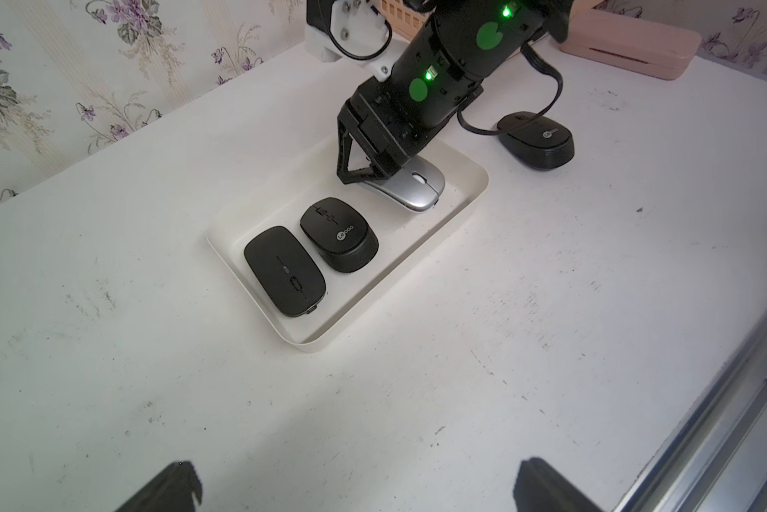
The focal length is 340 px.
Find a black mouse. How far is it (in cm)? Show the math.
Position in the image: (284, 268)
Edges: (263, 288), (309, 256)
Apparent span = √((309 - 263)² + (288 - 256)²) = 56 px
Physical span ≈ 5.7 cm
Distance = focal length · physical span / apparent span = 340 · 5.7 / 56 = 34.6 cm
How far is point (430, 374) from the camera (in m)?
0.306
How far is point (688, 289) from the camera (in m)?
0.320
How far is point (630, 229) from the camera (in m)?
0.356
